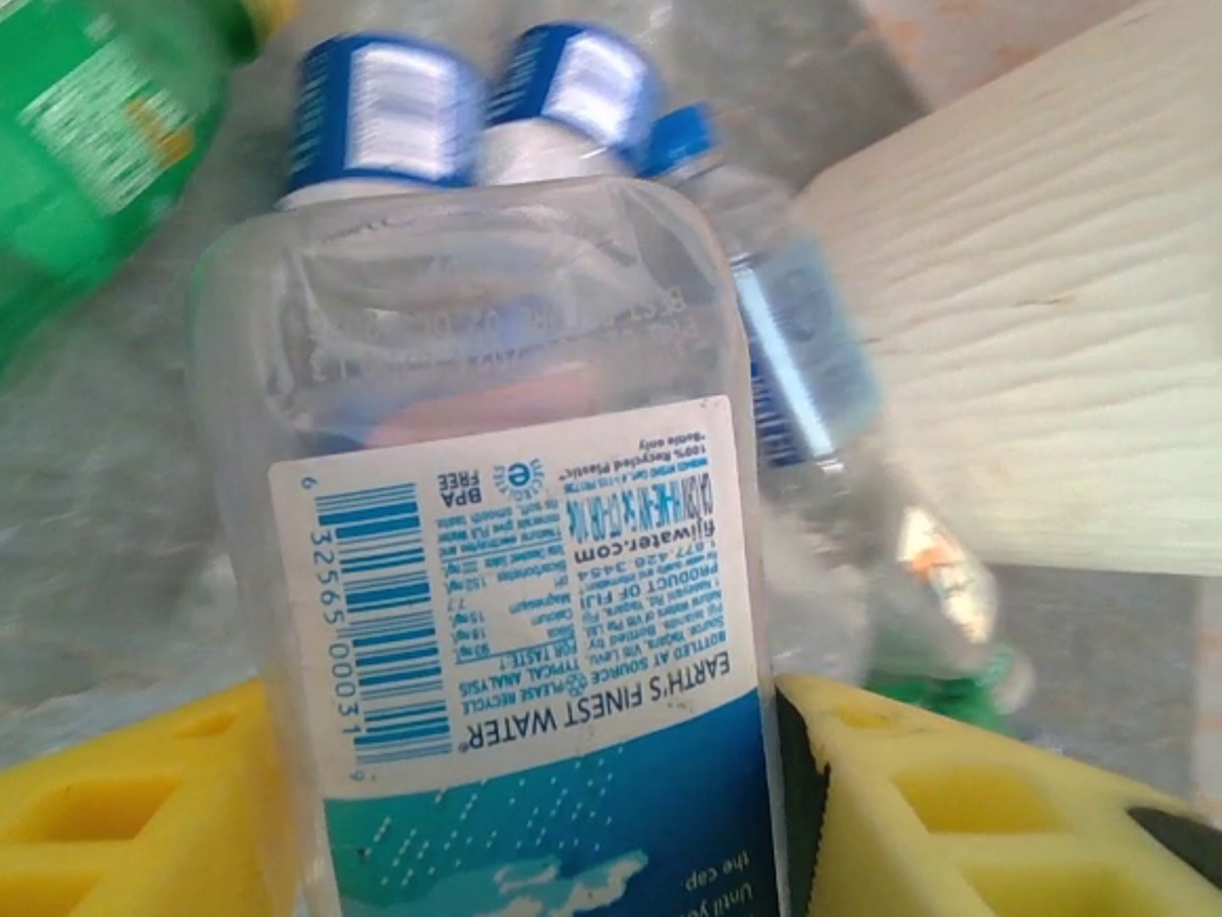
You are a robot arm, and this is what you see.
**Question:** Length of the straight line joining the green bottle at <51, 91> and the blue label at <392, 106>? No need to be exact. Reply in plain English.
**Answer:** 8 centimeters

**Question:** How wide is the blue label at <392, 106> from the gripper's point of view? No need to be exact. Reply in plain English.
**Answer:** roughly 5 centimeters

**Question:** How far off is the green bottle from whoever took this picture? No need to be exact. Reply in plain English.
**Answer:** Roughly 16 centimeters.

